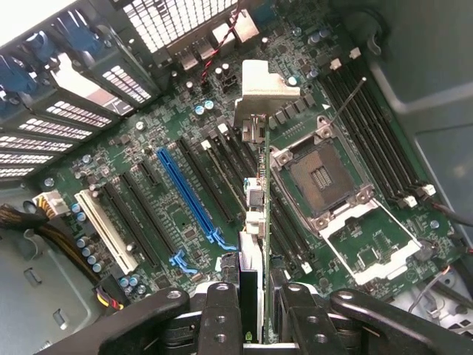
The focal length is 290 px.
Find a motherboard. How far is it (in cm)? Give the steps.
Position in the image: (160, 180)
Endpoints: (122, 287), (392, 116)
Apparent span = sqrt((392 - 122)^2 + (287 - 116)^2) = 320 px
Real span: about 30.4 cm
Distance = focal length * real span / apparent span = 290 * 30.4 / 320 = 27.6 cm
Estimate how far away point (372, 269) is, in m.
0.238
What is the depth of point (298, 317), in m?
0.086
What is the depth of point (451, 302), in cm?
30.9
